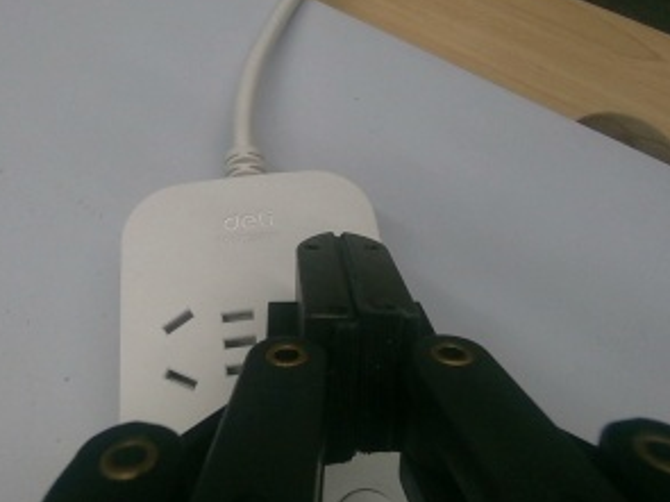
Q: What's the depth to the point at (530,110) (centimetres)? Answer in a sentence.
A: The z-distance from the camera to the point at (530,110) is 19.8 cm.
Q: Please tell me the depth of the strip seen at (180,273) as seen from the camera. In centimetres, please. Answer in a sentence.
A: The distance between the lens and the strip seen at (180,273) is 12.1 cm.
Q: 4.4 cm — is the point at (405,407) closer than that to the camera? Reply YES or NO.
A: NO
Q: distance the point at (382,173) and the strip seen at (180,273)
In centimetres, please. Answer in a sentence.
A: Measured in 3D, the distance from the point at (382,173) to the strip seen at (180,273) is 8.6 cm.
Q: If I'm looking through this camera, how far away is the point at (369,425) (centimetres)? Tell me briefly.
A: The point at (369,425) sits 7.5 cm from the camera.
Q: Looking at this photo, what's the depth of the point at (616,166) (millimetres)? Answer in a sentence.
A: Looking through the camera, the point at (616,166) is about 191 mm away.
